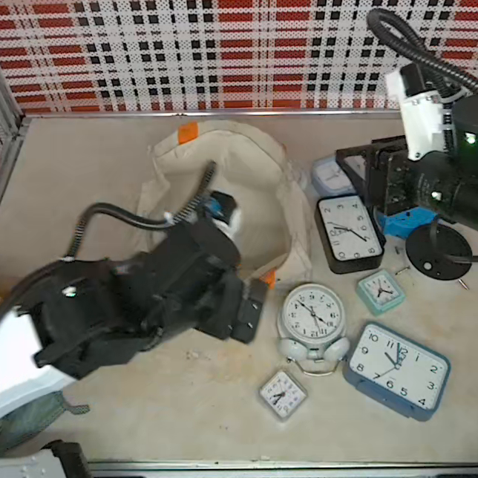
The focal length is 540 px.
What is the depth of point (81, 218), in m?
0.50
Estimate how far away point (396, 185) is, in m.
0.53
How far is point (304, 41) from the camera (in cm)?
114.4
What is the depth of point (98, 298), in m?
0.43
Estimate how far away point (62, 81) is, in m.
1.20
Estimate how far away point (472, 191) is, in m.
0.47
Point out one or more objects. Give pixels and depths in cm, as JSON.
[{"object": "mint green small clock", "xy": [381, 292], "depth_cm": 93.2}]
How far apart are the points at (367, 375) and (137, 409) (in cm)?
35.4
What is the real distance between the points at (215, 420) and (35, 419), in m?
0.27
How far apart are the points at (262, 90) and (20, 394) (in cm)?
93.1
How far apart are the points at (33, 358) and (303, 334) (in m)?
0.54
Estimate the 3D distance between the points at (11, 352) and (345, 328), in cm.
59.8
